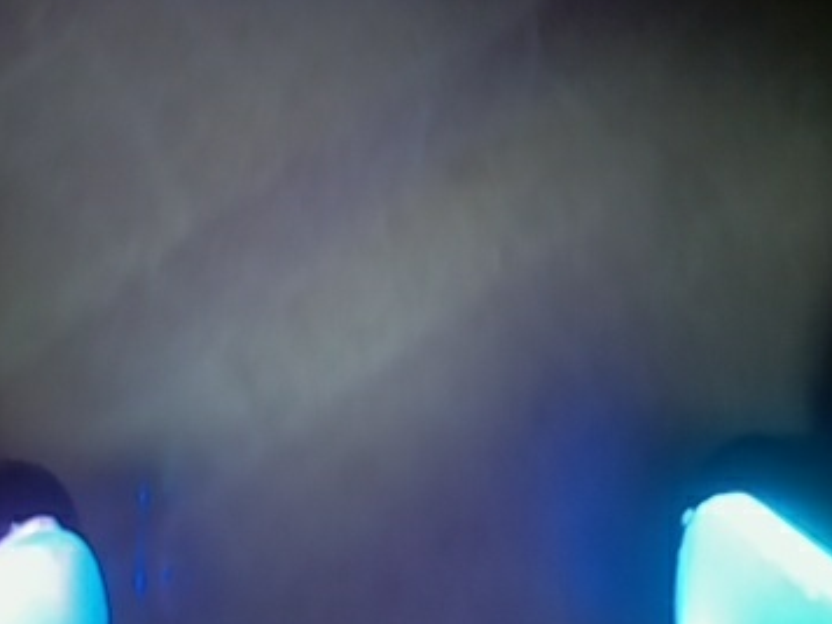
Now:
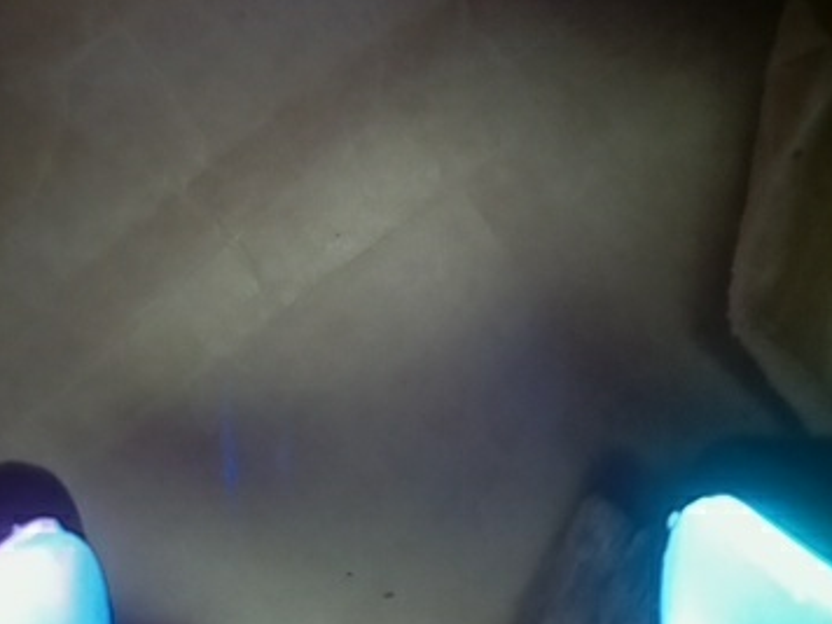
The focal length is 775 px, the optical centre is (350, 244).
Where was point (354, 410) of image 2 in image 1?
[377, 579]
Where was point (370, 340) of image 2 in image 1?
[401, 480]
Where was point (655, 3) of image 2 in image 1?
[773, 46]
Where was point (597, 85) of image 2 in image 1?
[703, 146]
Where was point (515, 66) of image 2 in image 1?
[597, 119]
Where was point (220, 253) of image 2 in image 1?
[202, 355]
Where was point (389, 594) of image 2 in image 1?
out of view
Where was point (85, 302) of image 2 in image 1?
[13, 417]
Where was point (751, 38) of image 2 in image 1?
out of view
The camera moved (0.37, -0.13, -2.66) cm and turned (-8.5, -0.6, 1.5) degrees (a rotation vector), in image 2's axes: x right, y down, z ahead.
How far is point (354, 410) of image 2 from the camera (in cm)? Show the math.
In image 1: (377, 579)
Lens distortion: small
With the camera's turn undone = (377, 579) rotated by (8.5, 0.6, -1.5) degrees = (390, 449)
Parallax in y = 449 − 410 = 39 px
Pixels from centre = 449 − 244 = 205 px
Depth = (focal length × move down − pixels from centre × move ahead) ÷ parallax = (775 × (-0.13) − 205 × (-2.66)) ÷ 39 = (-100.75 − (-545.3)) ÷ 39 = 444.55 ÷ 39 = 11.4 cm
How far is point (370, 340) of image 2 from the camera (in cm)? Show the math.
In image 1: (401, 480)
Lens distortion: small
With the camera's turn undone = (401, 480) rotated by (8.5, 0.6, -1.5) degrees = (412, 358)
Parallax in x = 412 − 370 = 42 px
Pixels from centre = 412 − 350 = 62 px
Depth = (focal length × move right − pixels from centre × move ahead) ÷ parallax = (775 × 0.37 − 62 × (-2.66)) ÷ 42 = (286.75 − (-164.92)) ÷ 42 = 451.67 ÷ 42 = 10.8 cm
